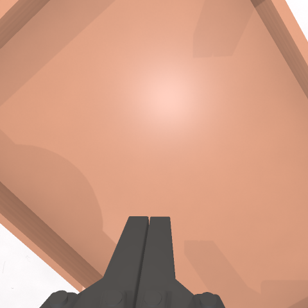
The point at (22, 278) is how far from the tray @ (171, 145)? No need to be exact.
Looks like 152 mm.
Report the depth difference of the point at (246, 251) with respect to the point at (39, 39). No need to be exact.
Around 35 mm deeper.
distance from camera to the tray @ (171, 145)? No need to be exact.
Roughly 149 mm from the viewpoint.
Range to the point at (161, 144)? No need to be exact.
It's roughly 149 mm from the lens.
